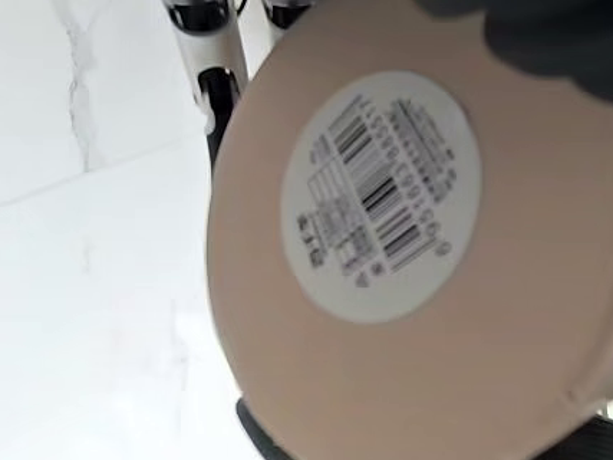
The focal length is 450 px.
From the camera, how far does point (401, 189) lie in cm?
7.7

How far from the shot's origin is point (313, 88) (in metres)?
0.09

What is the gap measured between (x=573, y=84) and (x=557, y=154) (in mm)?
11

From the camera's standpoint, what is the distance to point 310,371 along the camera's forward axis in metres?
0.09

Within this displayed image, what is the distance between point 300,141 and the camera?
0.09 meters

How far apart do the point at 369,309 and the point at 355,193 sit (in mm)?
22

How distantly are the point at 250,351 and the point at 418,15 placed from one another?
0.07 m

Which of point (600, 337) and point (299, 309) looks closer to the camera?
point (600, 337)

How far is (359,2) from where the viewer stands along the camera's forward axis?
8.3cm

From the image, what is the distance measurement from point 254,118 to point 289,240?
1.22 inches

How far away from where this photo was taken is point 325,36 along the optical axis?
0.09 m

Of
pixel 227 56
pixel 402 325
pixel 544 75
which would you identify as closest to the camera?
pixel 544 75

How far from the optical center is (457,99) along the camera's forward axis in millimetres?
70

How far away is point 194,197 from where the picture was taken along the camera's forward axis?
93.1 centimetres

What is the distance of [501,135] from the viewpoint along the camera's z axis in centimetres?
6.8

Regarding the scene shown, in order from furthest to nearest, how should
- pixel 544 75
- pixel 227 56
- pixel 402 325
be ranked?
pixel 227 56, pixel 402 325, pixel 544 75

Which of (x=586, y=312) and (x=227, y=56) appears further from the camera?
(x=227, y=56)

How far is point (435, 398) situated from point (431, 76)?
5.4cm

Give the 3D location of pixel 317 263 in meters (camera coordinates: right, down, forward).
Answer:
(0.002, 0.007, 0.088)

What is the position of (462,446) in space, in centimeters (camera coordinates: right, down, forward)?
(2.4, 3.2, 6.6)

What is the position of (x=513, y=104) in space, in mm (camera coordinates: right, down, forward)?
(33, -20, 66)

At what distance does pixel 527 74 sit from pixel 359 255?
42 millimetres

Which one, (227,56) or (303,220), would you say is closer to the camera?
(303,220)
